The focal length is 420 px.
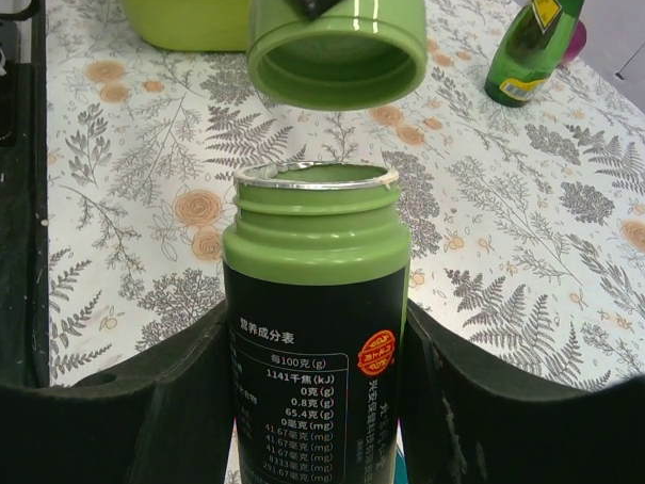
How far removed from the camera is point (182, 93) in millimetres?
437

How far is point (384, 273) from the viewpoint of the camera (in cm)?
9.3

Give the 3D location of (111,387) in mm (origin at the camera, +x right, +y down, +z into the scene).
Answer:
(-35, 24, 68)

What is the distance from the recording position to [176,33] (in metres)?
0.453

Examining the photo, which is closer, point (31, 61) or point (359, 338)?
point (359, 338)

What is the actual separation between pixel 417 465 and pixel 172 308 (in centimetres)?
23.0

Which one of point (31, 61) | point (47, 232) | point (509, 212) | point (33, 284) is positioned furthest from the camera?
point (31, 61)

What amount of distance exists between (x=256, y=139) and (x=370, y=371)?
0.347m

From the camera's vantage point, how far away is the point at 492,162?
445 millimetres

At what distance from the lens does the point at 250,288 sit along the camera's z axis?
94 mm

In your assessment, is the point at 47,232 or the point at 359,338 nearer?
the point at 359,338

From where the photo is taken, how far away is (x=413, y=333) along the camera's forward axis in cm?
11.0

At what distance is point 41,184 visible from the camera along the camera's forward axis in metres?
0.345

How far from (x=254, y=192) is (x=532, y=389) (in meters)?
0.064

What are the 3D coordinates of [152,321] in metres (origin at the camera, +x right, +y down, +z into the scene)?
(-0.117, 0.055, 0.288)

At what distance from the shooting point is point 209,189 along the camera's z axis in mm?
366

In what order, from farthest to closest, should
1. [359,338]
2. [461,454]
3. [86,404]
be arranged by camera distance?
[359,338] → [461,454] → [86,404]

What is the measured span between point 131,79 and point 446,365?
46.3 centimetres

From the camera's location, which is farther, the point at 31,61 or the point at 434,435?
the point at 31,61

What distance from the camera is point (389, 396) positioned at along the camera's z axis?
0.354ft

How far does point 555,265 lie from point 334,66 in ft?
1.054

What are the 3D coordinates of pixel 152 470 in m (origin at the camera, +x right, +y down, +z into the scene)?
(-0.028, 0.038, 0.068)

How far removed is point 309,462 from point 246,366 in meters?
0.029
